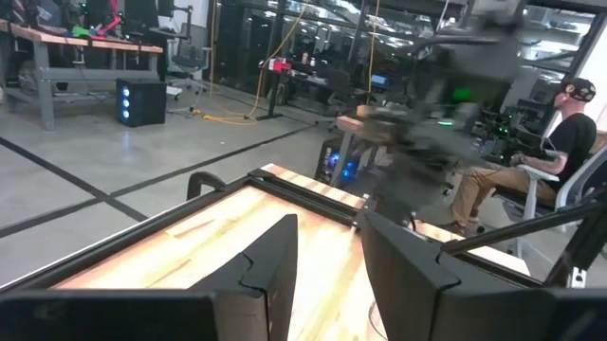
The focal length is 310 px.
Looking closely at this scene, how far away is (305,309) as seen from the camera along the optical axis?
0.495 metres

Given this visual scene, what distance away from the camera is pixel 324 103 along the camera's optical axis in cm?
532.6

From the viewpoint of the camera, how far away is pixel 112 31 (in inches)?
132.22

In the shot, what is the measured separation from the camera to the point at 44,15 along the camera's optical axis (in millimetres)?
3017

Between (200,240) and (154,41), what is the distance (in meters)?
3.894

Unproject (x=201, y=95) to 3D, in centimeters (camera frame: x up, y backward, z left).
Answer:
(144.0, -560.1, 190.4)

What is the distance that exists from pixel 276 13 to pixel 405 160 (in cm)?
538.4

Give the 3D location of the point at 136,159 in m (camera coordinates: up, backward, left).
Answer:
(0.134, -2.869, 1.594)

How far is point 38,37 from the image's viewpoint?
271.1 cm

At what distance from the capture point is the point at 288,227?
0.091 meters

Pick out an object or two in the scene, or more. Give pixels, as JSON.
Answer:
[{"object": "person", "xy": [560, 142]}]

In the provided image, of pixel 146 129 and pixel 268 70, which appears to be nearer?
pixel 146 129

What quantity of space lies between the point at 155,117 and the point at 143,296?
4.223 meters

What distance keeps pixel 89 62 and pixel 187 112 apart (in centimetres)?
151.8

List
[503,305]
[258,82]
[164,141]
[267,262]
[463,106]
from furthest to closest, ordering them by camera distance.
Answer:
[258,82], [164,141], [463,106], [267,262], [503,305]

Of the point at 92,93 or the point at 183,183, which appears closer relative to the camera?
the point at 183,183

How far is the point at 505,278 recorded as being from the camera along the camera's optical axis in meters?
0.679

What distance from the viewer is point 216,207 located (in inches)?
28.31
